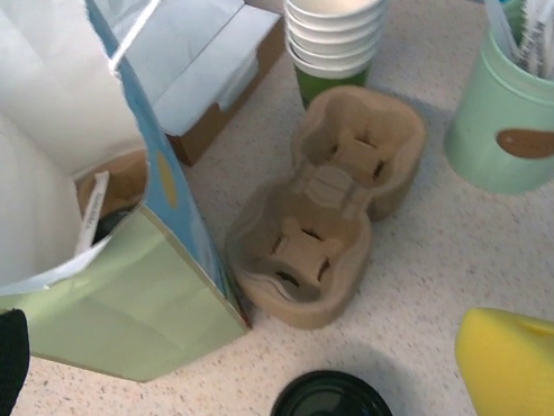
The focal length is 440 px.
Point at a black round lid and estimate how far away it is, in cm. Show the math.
Location: (323, 401)
Opposite edges: (275, 401), (384, 401)
Size in the image = 384 − 275 = 109 px
Physical size ≈ 7.7 cm
Distance = focal length × physical size / size in the image = 440 × 7.7 / 109 = 31.1 cm
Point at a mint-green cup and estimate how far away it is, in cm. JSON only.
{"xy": [519, 124], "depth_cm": 34.7}
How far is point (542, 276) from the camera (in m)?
0.383
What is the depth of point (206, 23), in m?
0.539
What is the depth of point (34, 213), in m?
0.357
